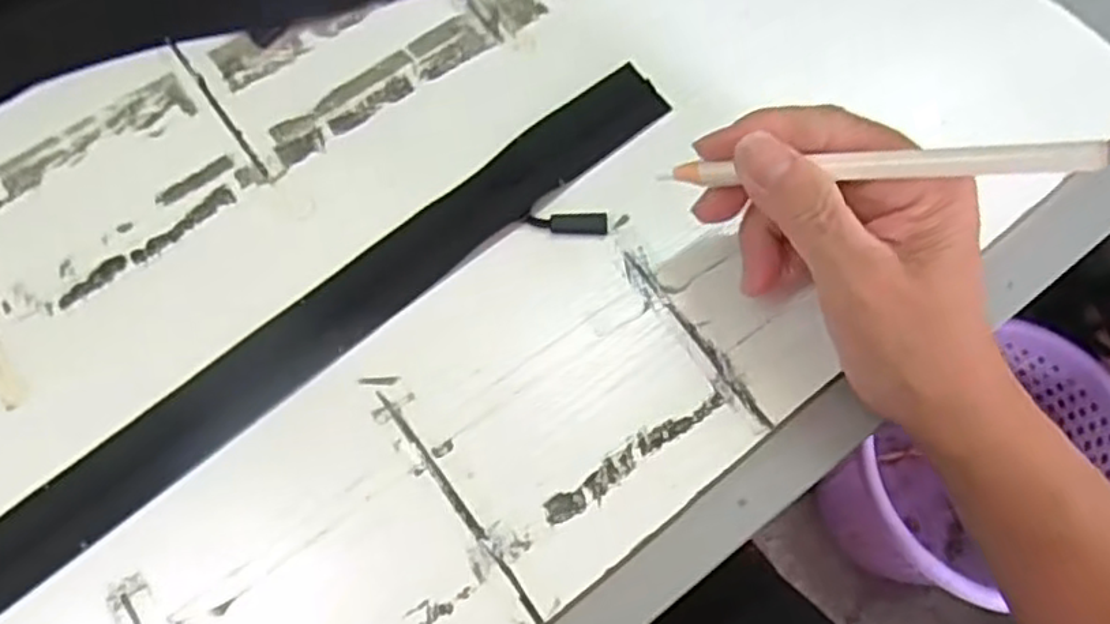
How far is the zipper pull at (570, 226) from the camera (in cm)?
35.4
